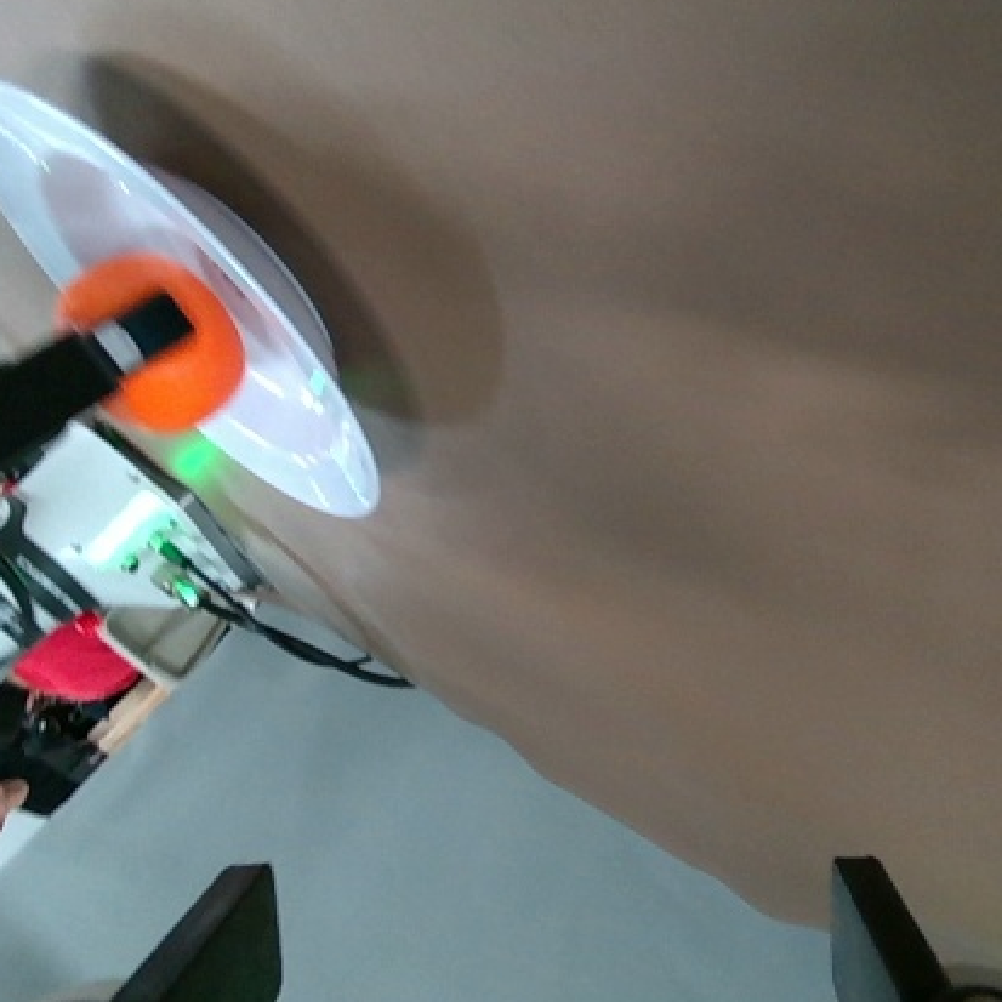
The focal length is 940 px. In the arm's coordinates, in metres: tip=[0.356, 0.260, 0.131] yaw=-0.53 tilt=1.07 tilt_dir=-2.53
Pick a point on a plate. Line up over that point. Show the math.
Plate: at (83, 205)
Where the gripper would land: (916, 385)
Error right in the image: about -0.330 m
Error up in the image: about -0.088 m (measured in the arm's xy plane; from this camera angle, the point appears above the landing spot)
Image right, in the arm's axes = (cos(yaw), sin(yaw)) = (cos(-0.53), sin(-0.53)) = (0.863, -0.506)
Image up, in the arm's axes = (-sin(yaw), cos(yaw)) = (0.506, 0.863)
Move = error right * image right + error up * image up = -0.330 * (0.863, -0.506) + (-0.088) * (0.506, 0.863) = (-0.329, 0.091) m
New position = tip + move = (0.356, 0.260) + (-0.329, 0.091) = (0.027, 0.351) m
Distance to move = sqrt((-0.329)^2 + 0.091^2) = 0.341 m
Lined up to begin with (within 0.02 m)? 0.341 >= 0.02, so no
